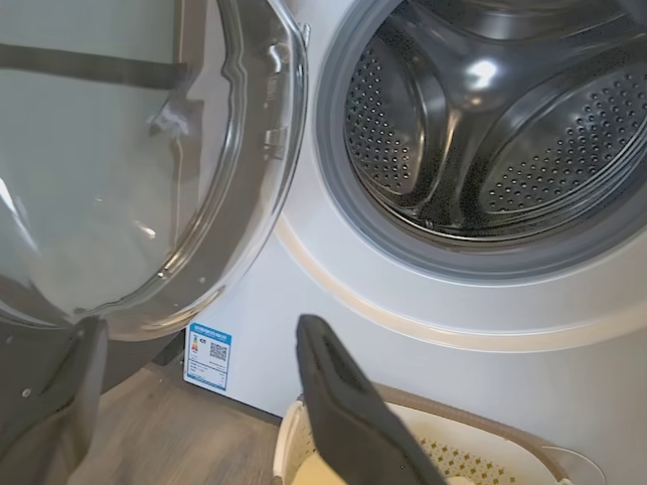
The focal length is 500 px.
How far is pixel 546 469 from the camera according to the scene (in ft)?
1.887

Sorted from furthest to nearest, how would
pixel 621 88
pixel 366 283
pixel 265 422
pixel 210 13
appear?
pixel 265 422 > pixel 366 283 > pixel 621 88 > pixel 210 13

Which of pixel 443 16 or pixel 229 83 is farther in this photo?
pixel 443 16

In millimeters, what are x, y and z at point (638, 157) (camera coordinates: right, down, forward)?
(266, -73, 490)

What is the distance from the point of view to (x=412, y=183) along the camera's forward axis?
58.1cm

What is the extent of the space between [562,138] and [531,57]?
79mm

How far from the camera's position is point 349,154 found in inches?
21.58

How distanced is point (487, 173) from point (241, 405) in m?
0.487

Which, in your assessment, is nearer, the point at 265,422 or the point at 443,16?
the point at 443,16

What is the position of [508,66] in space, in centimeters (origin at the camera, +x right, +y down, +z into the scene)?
(16.5, -16.0, 50.1)

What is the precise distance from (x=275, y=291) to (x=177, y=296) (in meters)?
0.244

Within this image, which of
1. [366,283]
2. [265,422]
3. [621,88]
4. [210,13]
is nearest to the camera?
[210,13]

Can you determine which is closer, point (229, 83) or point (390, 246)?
point (229, 83)

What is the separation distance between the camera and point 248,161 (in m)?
0.417

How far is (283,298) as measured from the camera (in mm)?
626

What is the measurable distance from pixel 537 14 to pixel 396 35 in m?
0.116

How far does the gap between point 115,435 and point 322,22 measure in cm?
61.0

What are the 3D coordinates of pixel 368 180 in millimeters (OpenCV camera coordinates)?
(47, -68, 574)

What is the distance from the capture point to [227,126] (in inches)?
16.20

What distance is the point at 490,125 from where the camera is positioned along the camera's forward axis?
52.4 cm

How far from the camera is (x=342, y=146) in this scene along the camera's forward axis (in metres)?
0.537

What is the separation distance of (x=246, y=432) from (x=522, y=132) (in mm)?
526

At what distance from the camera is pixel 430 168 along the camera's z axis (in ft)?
1.880
